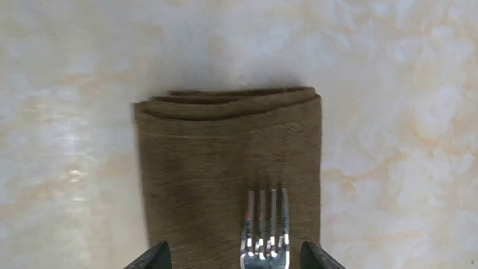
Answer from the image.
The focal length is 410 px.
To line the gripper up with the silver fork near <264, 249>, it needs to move 0.5 inches to the right.
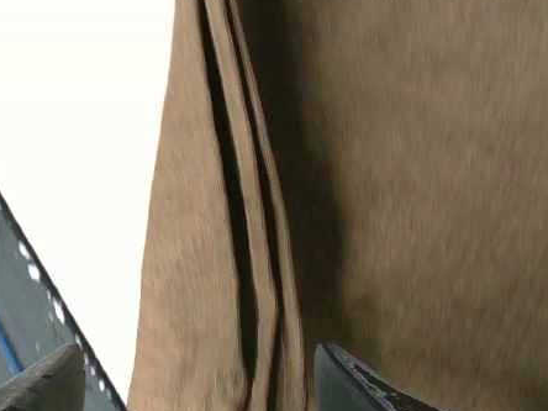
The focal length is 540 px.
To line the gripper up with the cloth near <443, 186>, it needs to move 2.6 inches to the right.
